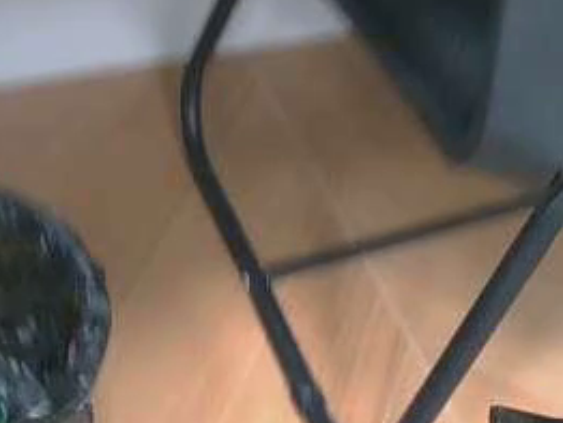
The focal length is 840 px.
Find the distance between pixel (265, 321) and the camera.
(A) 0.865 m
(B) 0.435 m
A
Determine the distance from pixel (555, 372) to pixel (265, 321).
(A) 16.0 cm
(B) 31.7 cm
B
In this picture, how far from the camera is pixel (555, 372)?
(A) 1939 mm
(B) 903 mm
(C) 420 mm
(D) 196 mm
B
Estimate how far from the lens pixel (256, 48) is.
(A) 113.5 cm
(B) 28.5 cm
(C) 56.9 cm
A
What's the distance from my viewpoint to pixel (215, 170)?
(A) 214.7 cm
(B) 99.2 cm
B
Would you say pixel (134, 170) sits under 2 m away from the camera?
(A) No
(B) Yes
B
